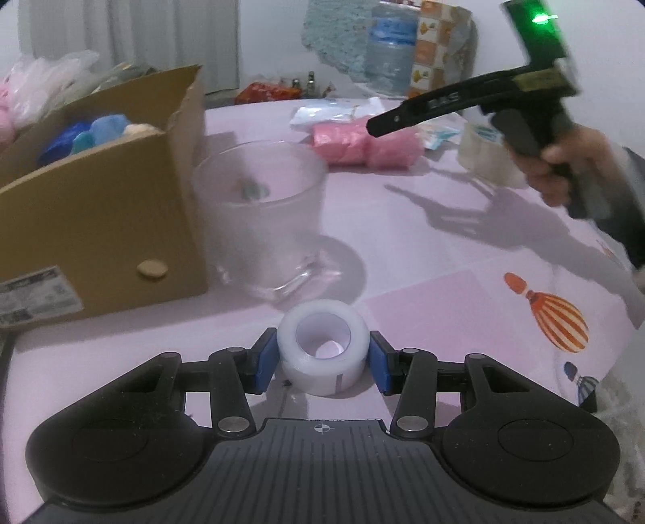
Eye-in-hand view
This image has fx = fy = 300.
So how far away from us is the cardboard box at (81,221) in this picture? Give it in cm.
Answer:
12.0
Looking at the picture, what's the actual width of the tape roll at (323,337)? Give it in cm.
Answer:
4.1
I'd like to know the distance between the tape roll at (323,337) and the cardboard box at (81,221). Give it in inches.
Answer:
5.7
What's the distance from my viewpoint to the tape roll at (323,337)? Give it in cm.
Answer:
14.9
